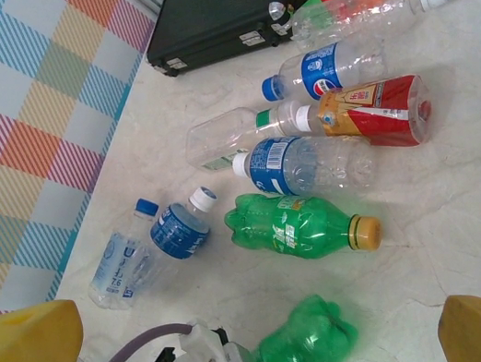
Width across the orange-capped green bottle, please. 57 mm
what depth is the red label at 325 mm
